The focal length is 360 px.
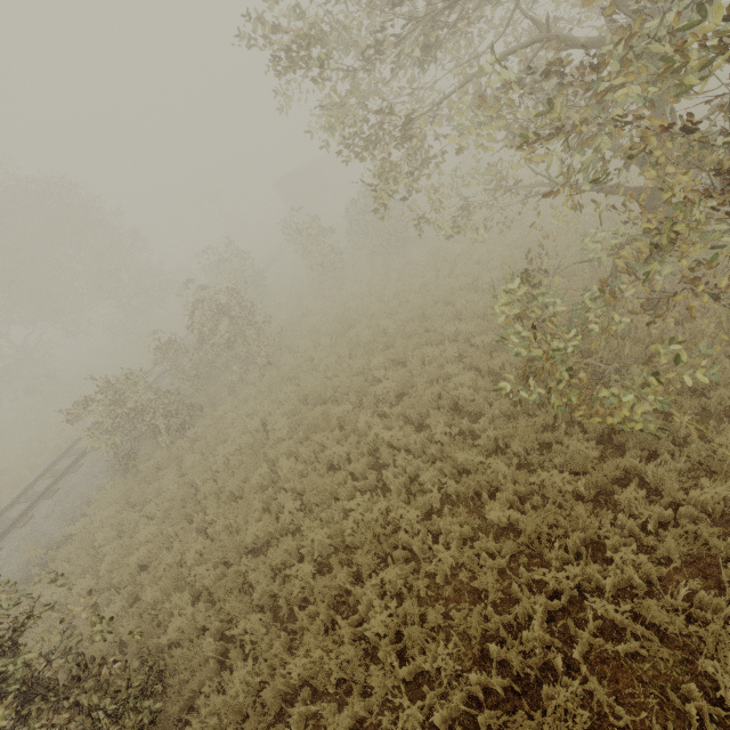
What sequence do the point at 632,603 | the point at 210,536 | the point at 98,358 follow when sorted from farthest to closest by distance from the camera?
1. the point at 98,358
2. the point at 210,536
3. the point at 632,603

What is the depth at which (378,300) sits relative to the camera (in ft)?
50.6

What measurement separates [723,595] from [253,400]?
11504 mm

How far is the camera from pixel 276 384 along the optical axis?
42.7 ft

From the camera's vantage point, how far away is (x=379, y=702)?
506 cm

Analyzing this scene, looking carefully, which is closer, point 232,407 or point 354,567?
point 354,567

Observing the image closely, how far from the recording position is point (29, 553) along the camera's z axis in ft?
33.7

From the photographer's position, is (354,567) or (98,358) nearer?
(354,567)

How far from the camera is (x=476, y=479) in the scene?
21.7ft

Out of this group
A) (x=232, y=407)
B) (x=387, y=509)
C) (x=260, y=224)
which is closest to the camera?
(x=387, y=509)

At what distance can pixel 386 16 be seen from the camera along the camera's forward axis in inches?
360

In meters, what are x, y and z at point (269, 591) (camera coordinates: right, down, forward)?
(-1.81, 4.30, 6.93)

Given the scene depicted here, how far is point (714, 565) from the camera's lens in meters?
4.79

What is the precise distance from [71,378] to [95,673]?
93.3 ft

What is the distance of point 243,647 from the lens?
642 centimetres

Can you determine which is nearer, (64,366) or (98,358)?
(98,358)

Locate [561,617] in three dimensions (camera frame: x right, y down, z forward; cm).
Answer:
(269, 345, 499)

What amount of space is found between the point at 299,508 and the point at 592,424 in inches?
242

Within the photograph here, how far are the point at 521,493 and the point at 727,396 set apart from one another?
3.95 m

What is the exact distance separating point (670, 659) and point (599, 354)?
5.49 meters

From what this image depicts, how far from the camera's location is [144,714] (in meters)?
4.96

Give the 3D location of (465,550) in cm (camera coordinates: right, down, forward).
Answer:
(159, 292, 574)

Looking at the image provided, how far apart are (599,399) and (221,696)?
281 inches
